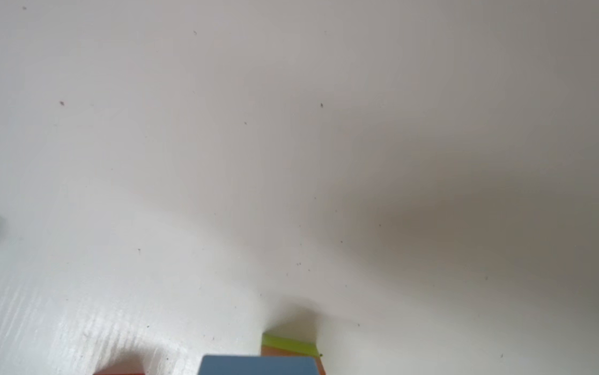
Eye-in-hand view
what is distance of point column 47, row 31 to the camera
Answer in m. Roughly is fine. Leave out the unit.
0.20

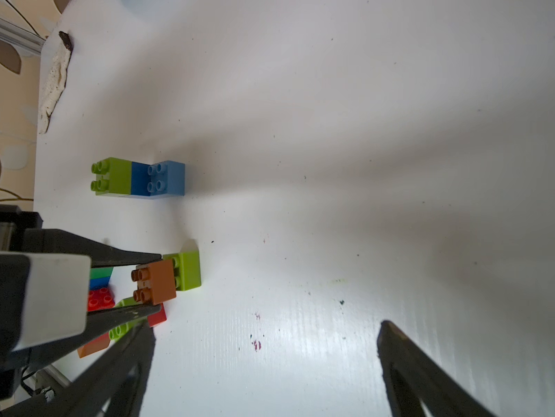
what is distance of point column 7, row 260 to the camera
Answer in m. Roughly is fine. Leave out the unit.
0.09

